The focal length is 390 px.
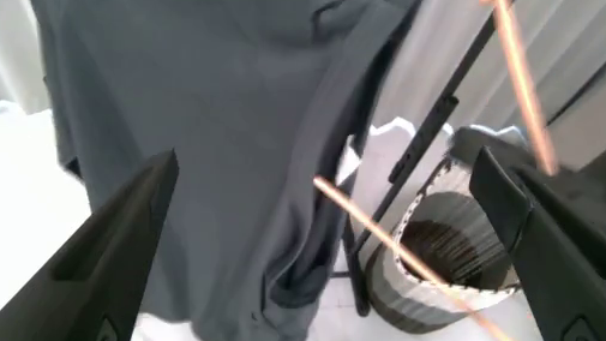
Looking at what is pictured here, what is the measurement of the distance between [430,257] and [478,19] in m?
0.845

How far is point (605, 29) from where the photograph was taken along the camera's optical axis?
146.8 centimetres

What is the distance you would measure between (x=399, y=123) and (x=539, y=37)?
61.3 cm

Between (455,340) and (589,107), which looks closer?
(455,340)

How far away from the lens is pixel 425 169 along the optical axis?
5.311ft

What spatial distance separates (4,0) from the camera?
3.652ft

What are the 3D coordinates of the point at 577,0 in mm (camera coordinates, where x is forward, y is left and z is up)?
(1363, -956, 592)

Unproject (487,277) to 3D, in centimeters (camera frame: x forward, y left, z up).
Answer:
(120.4, -56.8, -33.1)

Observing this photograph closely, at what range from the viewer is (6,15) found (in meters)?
1.148

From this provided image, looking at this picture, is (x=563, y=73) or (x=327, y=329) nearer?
(x=327, y=329)

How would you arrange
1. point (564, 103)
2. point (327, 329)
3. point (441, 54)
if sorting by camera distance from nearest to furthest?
point (327, 329)
point (441, 54)
point (564, 103)

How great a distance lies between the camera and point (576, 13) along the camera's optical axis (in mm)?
1407

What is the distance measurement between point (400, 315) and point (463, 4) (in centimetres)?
103.2

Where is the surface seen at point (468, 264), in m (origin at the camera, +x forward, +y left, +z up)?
(1.279, -0.541, -0.308)

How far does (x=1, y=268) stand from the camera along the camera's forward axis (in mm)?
1101

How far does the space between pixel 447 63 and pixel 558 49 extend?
17.51 inches

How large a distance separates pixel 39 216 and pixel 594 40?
2090 millimetres

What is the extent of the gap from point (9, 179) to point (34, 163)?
89 mm

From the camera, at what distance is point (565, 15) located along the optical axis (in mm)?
1406

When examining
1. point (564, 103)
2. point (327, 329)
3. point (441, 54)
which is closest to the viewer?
point (327, 329)

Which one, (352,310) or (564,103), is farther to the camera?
(564,103)

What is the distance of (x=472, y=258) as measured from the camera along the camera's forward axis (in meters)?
1.276

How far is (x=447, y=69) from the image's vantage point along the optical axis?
1.535 meters
